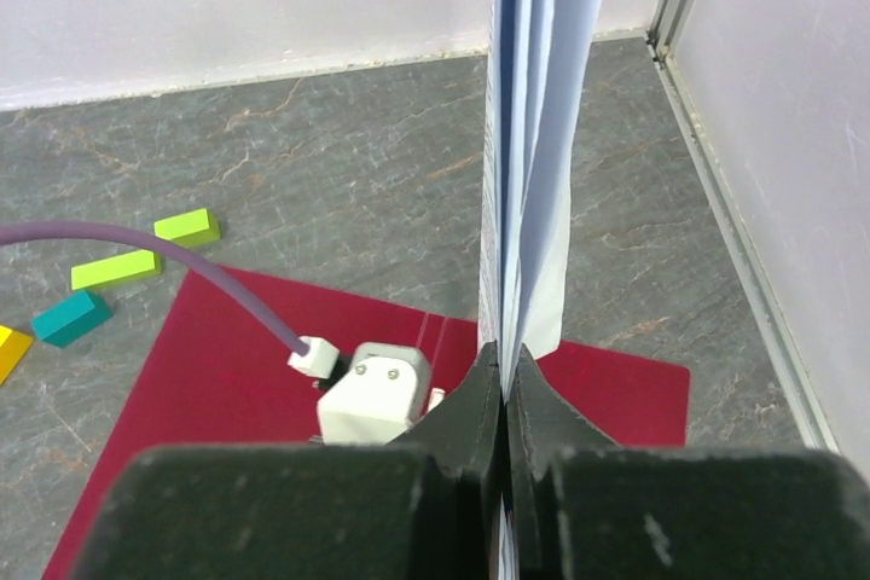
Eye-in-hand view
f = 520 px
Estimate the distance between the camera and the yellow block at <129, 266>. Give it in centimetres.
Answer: 50 cm
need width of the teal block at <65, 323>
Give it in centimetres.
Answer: 3 cm
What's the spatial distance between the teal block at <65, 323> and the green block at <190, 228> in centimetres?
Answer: 13 cm
